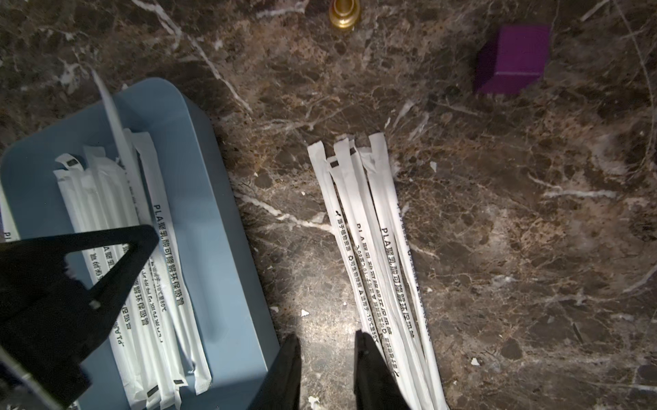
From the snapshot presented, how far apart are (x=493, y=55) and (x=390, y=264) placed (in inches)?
6.11

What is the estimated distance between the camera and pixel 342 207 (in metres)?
0.199

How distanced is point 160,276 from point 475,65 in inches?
12.48

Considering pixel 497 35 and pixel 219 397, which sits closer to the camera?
pixel 497 35

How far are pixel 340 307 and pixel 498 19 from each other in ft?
0.810

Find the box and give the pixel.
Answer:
(228, 248)

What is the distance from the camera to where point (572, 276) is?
17.8 cm

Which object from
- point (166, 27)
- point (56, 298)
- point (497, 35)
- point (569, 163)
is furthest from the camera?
point (166, 27)

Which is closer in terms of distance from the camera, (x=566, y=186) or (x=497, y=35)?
(x=497, y=35)

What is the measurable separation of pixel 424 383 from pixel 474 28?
0.270 m

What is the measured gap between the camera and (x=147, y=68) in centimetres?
21.4

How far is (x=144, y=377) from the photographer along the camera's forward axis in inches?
9.06

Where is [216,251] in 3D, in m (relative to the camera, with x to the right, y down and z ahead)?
(-0.101, 0.036, 0.215)

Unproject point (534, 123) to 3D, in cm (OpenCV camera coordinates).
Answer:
(15.9, -6.1, 17.4)

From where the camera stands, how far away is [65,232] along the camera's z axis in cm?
22.0

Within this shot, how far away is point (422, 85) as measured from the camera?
0.602 feet

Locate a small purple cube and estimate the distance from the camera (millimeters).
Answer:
(512, 60), 148 millimeters

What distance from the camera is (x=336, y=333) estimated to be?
209 mm

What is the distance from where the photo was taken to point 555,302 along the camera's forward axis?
0.181 meters
